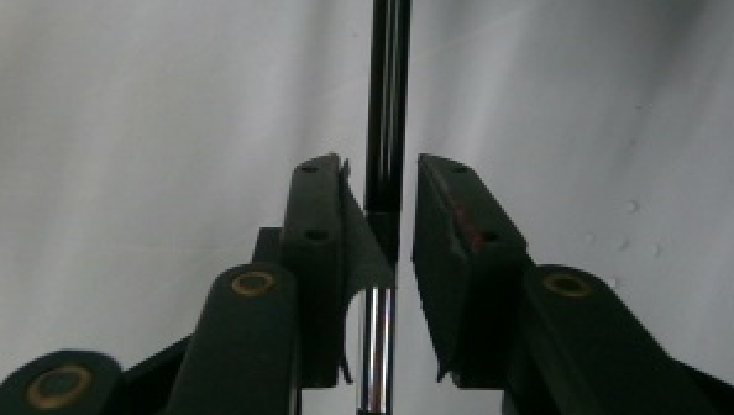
In camera coordinates, the brush seen at [389, 65] has a depth of 4in.
The distance between the lens and the spot at [413, 329] is 6in.
Measured from the camera, the spot at [97, 119] is 6in away.
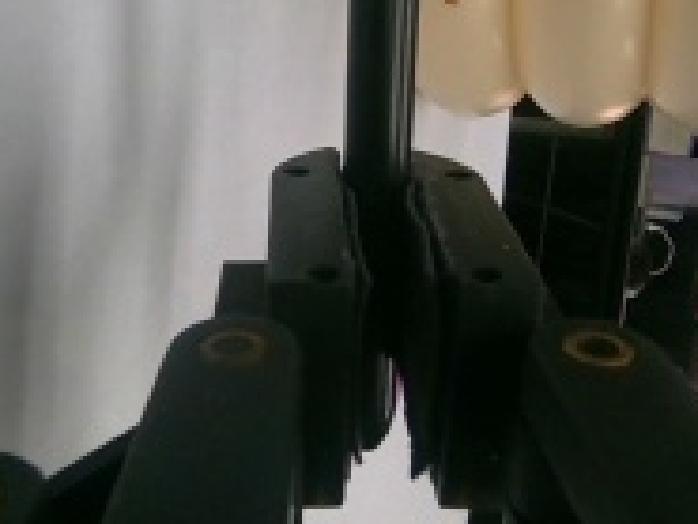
In camera coordinates, the spot at [473, 190] has a depth of 4in.
The distance between the lens and the spot at [307, 228] is 4in.
Measured from the camera, the spot at [281, 507] is 2in away.
